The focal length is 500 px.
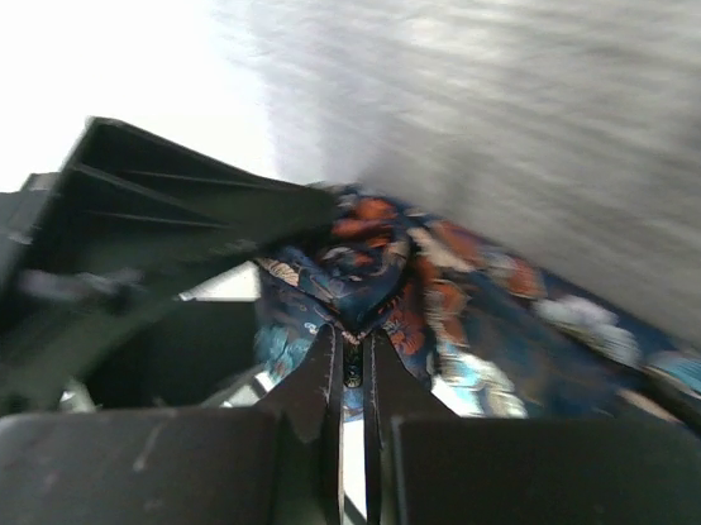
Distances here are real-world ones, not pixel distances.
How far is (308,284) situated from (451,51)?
0.235 ft

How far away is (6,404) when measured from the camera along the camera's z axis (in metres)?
0.097

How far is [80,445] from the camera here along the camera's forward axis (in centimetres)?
3.3

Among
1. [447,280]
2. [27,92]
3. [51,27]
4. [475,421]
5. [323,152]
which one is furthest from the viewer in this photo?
[27,92]

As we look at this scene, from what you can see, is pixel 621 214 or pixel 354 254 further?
pixel 354 254

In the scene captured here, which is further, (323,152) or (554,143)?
(323,152)

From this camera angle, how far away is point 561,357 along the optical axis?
0.353 ft

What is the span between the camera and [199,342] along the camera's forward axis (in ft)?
0.644

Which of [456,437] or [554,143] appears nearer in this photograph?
[456,437]

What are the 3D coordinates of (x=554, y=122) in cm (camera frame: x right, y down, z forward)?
(4.4, -3.0, 10.5)

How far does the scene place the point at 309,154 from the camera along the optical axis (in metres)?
0.200

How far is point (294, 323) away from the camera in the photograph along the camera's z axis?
0.150 meters

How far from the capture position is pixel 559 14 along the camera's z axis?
0.096 metres

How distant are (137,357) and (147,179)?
72 mm

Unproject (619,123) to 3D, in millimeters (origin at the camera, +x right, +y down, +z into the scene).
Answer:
(52, -27, 94)

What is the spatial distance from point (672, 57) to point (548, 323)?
2.28 inches

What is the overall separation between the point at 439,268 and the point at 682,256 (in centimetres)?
5.7

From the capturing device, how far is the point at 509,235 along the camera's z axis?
12.8 cm

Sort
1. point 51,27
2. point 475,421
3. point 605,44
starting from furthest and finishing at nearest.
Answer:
1. point 51,27
2. point 605,44
3. point 475,421

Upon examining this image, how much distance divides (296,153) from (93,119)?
7.8 centimetres

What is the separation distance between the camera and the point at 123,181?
0.496 ft

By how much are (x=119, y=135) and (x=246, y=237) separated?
5.2cm

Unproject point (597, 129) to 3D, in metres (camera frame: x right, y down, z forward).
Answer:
(0.050, -0.027, 0.098)
